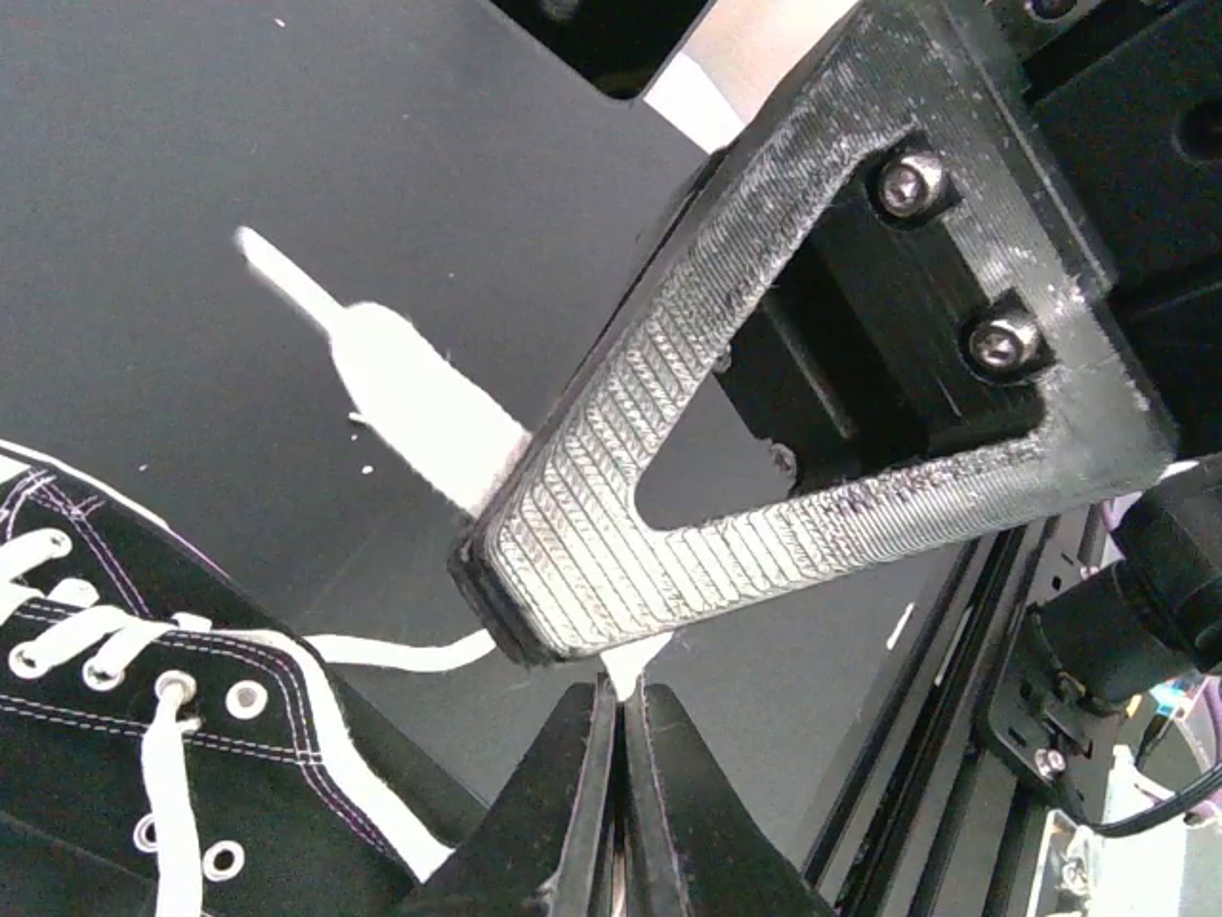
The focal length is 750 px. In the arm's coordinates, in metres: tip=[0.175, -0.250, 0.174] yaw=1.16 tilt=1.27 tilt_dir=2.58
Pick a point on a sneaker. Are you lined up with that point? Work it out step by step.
Sneaker: at (193, 765)
Going straight down, the gripper lands at: (616, 722)
Error right in the picture ≈ -0.057 m
Error up in the picture ≈ 0.033 m (as if seen from straight overhead; perspective puts the point's pixel below the landing spot)
Picture right, in the arm's axes = (cos(yaw), sin(yaw)) = (cos(1.16), sin(1.16)) = (0.399, 0.917)
Picture up, in the arm's axes = (-sin(yaw), cos(yaw)) = (-0.917, 0.399)
Move = error right × picture right + error up × picture up = -0.057 × (0.399, 0.917) + 0.033 × (-0.917, 0.399) = (-0.053, -0.039) m
Target = tip + move = (0.175, -0.250) + (-0.053, -0.039) = (0.122, -0.289) m
Length of the move = √((-0.053)² + (-0.039)²) = 0.066 m
Lined up (within 0.02 m)? 0.066 ≥ 0.02, so no
